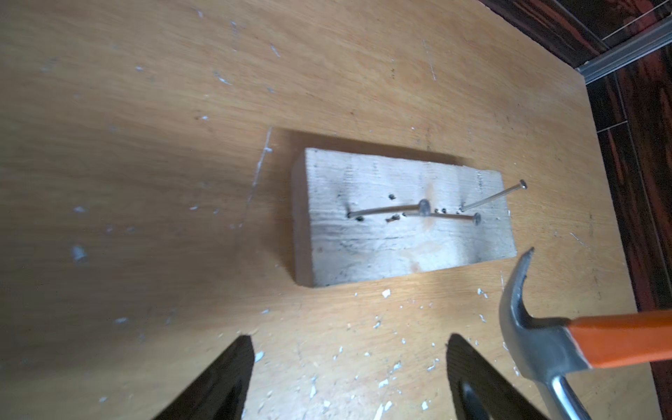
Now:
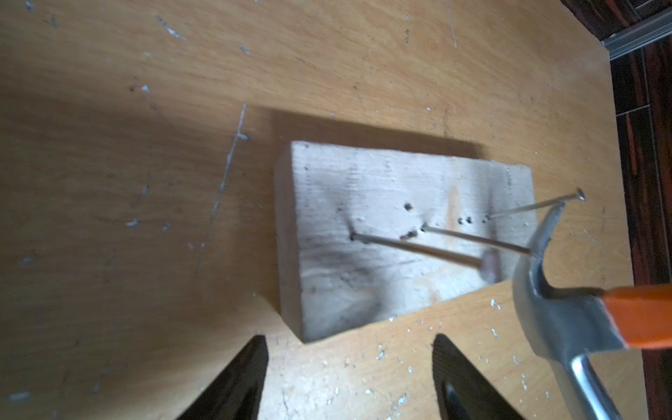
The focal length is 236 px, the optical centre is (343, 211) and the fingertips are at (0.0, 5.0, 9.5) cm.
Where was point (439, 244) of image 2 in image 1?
[418, 227]
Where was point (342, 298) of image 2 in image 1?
[341, 258]
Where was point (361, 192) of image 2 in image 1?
[355, 184]
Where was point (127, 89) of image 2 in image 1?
[193, 118]
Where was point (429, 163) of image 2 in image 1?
[408, 166]
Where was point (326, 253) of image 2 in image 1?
[329, 225]
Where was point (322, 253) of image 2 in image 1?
[327, 224]
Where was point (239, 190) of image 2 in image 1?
[266, 187]
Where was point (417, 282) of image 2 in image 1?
[400, 254]
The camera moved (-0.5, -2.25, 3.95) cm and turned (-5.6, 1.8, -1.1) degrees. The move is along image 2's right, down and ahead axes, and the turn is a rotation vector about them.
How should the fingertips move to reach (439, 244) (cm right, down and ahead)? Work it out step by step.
Same point in image 1: (418, 227)
Lens distortion: small
With the camera's turn undone = (418, 227) rotated by (5.6, -1.8, 1.1) degrees = (410, 205)
Disparity in y = 205 − 244 = -39 px
Pixels from centre = 205 − 211 = -6 px
Depth = (focal length × move down − pixels from centre × move ahead) / disparity = (236 × (-2.25) − (-6) × 3.95) / (-39) = (-531 − (-23.7)) / (-39) = -507.3 / (-39) = 13.0 cm
Right of the camera = (x − centre x) × depth / focal length = (439 − 343) × 13.0 / 236 = 5.3 cm
Down from the camera = (y − centre y) × depth / focal length = (244 − 211) × 13.0 / 236 = 1.8 cm
Offset = (right, down, depth) − fingertips = (5.3, 1.8, 13.0) − (0.0, 5.0, 9.5) = (5.3, -3.2, 3.5) cm
Is that point where the fingertips would close? no
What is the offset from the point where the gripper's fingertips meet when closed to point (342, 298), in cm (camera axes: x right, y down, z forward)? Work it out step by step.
Same point in image 1: (341, 258)
Lens distortion: small
With the camera's turn undone = (341, 258) rotated by (5.6, -1.8, 1.1) degrees = (333, 234)
Disparity in y = 234 − 298 = -64 px
Pixels from centre = 234 − 211 = 23 px
Depth = (focal length × move down − pixels from centre × move ahead) / disparity = (236 × (-2.25) − 23 × 3.95) / (-64) = (-531 − 90.85) / (-64) = -621.85 / (-64) = 9.7 cm
Right of the camera ≈ 0.0 cm
Down from the camera ≈ 3.3 cm
Offset = (right, down, depth) − fingertips = (0.0, 3.3, 9.7) − (0.0, 5.0, 9.5) = (0.0, -1.7, 0.2) cm
Is that point where the fingertips would close? maybe
